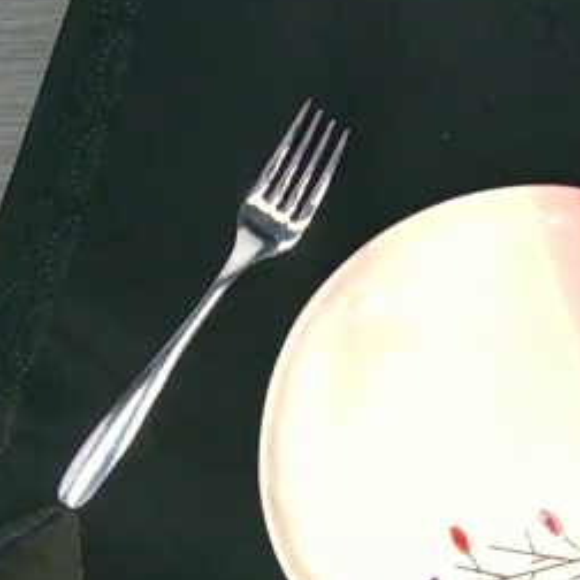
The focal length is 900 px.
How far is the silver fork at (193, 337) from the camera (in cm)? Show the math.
Physical size ≈ 18.6 cm
Edges: (86, 502), (334, 122)
Size in pixels = √((334 − 86)² + (502 − 122)²) = 454 px
Depth = focal length × physical size ÷ size in pixels = 900 × 18.6 ÷ 454 = 36.9 cm
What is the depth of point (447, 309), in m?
0.35
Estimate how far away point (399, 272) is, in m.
0.35
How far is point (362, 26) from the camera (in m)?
0.35
